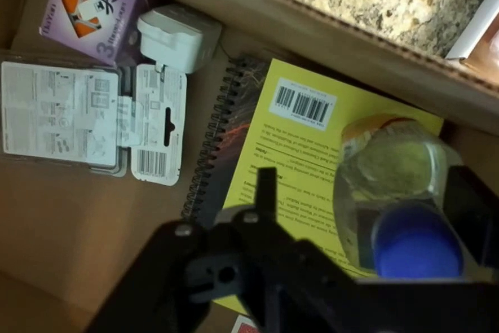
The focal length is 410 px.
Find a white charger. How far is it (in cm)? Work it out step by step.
Pixel: (181, 33)
Endpoints: (141, 35), (217, 41)
Span in the image = √((217 - 141)² + (41 - 35)²) = 76 px
Physical span ≈ 5.8 cm
Depth = focal length · physical span / span in the image = 410 · 5.8 / 76 = 31.3 cm
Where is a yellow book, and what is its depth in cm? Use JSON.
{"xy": [311, 105], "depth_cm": 31.7}
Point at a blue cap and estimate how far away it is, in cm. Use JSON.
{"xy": [416, 246], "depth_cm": 14.1}
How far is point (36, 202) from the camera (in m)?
0.40
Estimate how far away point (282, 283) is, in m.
0.09
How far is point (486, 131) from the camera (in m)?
0.24
